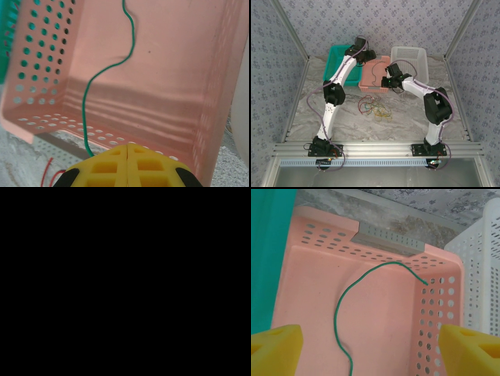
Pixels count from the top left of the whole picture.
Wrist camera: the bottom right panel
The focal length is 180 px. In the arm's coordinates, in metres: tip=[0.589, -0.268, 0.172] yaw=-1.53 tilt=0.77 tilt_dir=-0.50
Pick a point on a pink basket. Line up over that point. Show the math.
Pink basket: at (312, 295)
Where the gripper would land: (319, 316)
Error right in the picture ≈ -0.011 m
Error up in the picture ≈ 0.024 m
Picture right, in the arm's axes = (cos(yaw), sin(yaw)) = (cos(-1.53), sin(-1.53)) = (0.041, -0.999)
Picture up, in the arm's axes = (-sin(yaw), cos(yaw)) = (0.999, 0.041)
Move = error right × picture right + error up × picture up = -0.011 × (0.041, -0.999) + 0.024 × (0.999, 0.041) = (0.024, 0.012) m
Goal = tip + move = (0.589, -0.268) + (0.024, 0.012) = (0.613, -0.256) m
Distance to move = √(0.024² + 0.012²) = 0.027 m
Lined up before the move (within 0.02 m)? 0.027 ≥ 0.02, so no
